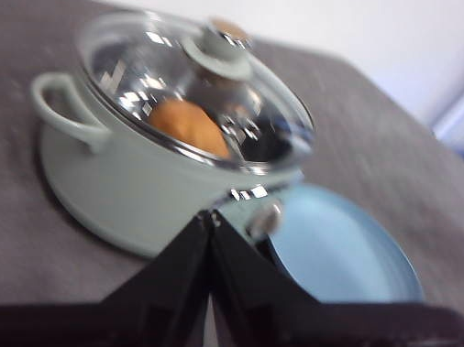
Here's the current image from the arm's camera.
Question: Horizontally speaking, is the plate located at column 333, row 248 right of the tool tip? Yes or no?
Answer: yes

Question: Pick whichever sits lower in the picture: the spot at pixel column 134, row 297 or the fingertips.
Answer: the spot at pixel column 134, row 297

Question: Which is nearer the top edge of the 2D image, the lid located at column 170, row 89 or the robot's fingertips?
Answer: the lid located at column 170, row 89

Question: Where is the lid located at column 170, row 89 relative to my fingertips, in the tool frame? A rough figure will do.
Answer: left 41 mm; down 33 mm; forward 319 mm

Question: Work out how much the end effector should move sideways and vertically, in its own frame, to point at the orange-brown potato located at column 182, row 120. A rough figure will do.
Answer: left 25 mm; down 48 mm

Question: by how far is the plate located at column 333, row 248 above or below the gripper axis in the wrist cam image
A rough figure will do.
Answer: down 217 mm

